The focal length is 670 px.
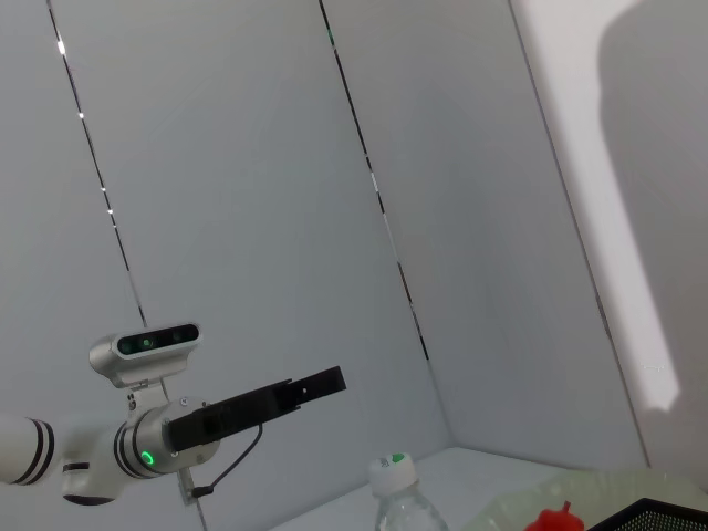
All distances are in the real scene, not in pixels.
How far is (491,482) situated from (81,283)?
0.61 metres

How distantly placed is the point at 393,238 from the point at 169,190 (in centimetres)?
35.8

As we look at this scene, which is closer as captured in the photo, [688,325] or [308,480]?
[688,325]

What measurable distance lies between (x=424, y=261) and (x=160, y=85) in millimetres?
470

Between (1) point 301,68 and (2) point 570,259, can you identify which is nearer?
(2) point 570,259

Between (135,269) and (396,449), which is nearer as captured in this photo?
(135,269)

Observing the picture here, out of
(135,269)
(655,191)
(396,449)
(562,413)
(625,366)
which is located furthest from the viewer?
(396,449)

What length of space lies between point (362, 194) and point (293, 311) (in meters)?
0.23

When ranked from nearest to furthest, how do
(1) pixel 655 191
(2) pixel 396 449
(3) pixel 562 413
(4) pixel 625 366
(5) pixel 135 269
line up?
(1) pixel 655 191 → (4) pixel 625 366 → (3) pixel 562 413 → (5) pixel 135 269 → (2) pixel 396 449

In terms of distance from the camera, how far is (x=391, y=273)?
1.09m

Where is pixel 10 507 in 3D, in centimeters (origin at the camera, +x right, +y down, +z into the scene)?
(-44.5, 30.5, 85.6)

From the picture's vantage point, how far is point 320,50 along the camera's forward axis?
109.3 cm

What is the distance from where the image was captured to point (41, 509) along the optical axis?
0.87 meters

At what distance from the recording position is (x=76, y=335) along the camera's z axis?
90.8 centimetres

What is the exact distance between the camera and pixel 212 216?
993 mm

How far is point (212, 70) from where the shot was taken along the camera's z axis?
40.19 inches

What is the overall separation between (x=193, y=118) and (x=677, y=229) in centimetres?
68.4

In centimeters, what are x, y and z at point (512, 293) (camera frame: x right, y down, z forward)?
(19.5, 3.4, 86.5)

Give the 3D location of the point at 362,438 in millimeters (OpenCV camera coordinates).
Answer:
(1, 267, 1043)

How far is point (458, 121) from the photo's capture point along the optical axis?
2.876ft

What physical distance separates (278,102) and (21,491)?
65.4cm

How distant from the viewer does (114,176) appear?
949 mm

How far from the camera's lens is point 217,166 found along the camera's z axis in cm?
100.5
